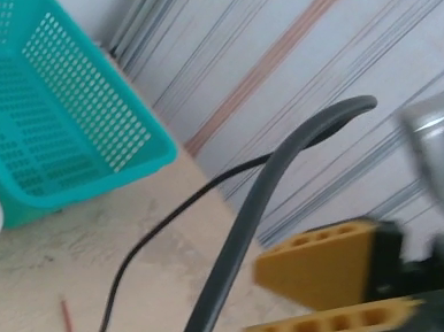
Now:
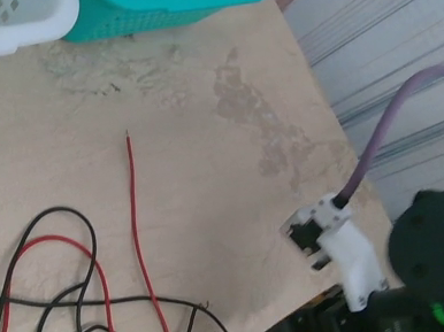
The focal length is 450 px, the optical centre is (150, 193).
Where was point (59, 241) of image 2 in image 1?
out of view
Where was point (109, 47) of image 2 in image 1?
[41, 225]
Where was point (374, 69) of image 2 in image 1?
[278, 194]
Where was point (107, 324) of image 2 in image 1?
out of view
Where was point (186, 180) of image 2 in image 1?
[121, 328]
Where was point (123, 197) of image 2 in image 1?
out of view
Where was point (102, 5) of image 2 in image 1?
[24, 207]
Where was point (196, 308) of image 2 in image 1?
out of view
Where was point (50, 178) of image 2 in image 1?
out of view
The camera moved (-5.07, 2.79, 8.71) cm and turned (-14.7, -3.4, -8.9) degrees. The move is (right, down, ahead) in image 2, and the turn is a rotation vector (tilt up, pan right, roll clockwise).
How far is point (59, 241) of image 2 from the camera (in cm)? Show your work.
In image 1: out of view, so can't triangulate
Depth ≈ 34.9 cm
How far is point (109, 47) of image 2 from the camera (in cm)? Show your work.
In image 1: (41, 225)
Lens distortion: small
Without the rotation = (41, 225) rotated by (14.7, 3.4, 8.9) degrees = (73, 94)
Disparity in y = 94 - 47 = 47 px
Pixels from centre = 94 - 193 = -99 px
Depth = (focal length · move down - pixels from centre · move ahead) / disparity = (450 · 2.79 - (-99) · 8.71) / 47 = (1255.5 - (-862.29)) / 47 = 2117.79 / 47 = 45.1 cm
